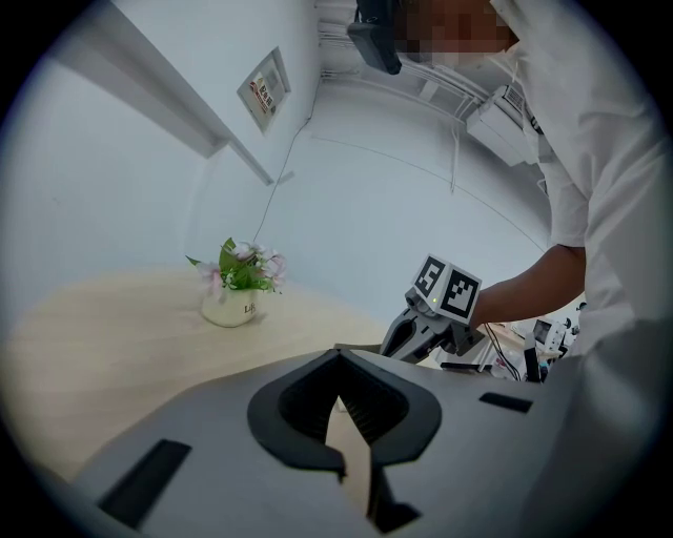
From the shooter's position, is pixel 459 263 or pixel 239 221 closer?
pixel 239 221

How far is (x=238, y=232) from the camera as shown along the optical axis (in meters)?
1.159

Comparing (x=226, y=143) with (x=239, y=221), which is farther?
(x=239, y=221)

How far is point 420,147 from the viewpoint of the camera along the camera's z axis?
54.77 inches

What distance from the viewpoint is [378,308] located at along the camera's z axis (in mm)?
1568

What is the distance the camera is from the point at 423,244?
1.502 m

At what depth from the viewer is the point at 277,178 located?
1346 mm

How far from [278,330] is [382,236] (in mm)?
1373

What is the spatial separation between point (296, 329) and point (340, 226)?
49.23 inches

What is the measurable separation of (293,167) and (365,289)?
142.3cm

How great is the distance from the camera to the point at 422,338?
0.208 m

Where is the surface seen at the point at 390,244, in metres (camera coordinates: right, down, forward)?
(0.539, -0.257, 1.503)

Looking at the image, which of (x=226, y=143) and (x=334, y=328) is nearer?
(x=334, y=328)

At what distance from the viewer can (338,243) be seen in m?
1.501

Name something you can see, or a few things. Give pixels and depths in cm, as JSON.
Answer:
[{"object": "flower pot", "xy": [235, 298], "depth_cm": 27.4}]

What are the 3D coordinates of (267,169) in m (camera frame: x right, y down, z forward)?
(-0.578, -0.852, 1.142)

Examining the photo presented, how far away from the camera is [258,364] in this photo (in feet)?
0.738

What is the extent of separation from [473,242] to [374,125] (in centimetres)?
175.1
